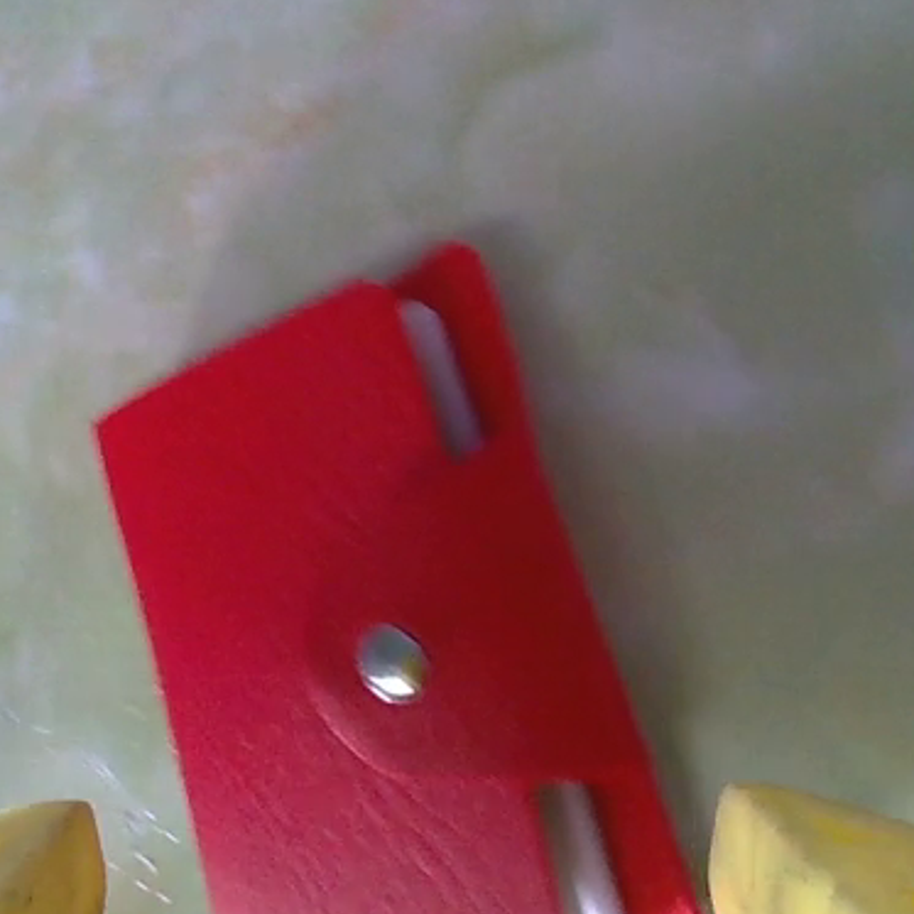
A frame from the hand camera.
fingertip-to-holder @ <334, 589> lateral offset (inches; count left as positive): 0.4
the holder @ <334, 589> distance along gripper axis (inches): 2.0
